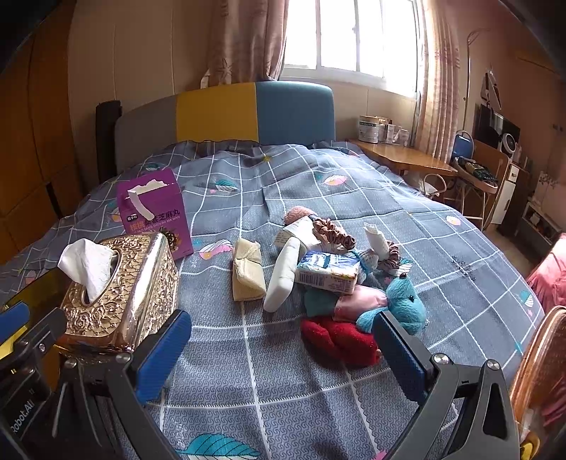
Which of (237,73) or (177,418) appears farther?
(237,73)

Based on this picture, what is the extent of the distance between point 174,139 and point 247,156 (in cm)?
39.4

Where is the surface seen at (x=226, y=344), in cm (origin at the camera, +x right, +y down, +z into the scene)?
(-6.4, 11.4, 23.1)

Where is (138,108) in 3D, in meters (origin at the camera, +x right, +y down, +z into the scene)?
(-0.719, -0.701, 0.751)

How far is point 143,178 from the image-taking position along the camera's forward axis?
278mm

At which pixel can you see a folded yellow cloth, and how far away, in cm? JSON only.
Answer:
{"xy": [248, 272], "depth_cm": 28.7}

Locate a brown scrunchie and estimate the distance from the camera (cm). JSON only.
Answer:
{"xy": [333, 234], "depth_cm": 31.8}

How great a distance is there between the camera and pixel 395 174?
832 mm

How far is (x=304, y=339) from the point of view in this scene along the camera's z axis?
0.239 m

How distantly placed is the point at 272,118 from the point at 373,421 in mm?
1048

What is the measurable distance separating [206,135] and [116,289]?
0.899 metres

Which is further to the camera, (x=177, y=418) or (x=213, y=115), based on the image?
(x=213, y=115)

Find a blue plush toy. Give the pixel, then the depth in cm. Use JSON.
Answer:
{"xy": [403, 308], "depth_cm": 20.0}

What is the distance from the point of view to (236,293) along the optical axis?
11.39 inches

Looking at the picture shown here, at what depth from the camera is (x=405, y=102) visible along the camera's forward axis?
1117 millimetres

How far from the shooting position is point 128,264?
18.4 cm

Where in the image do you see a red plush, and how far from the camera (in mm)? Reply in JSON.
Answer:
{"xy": [340, 340], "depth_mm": 208}

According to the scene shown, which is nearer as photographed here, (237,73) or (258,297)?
(258,297)

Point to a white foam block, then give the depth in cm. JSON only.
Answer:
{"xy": [283, 276], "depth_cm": 25.4}

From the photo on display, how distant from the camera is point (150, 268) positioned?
197mm

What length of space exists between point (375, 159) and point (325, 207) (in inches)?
26.33

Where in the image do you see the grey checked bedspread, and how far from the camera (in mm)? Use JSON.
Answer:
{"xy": [318, 184], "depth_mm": 561}

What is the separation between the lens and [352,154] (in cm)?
93.1
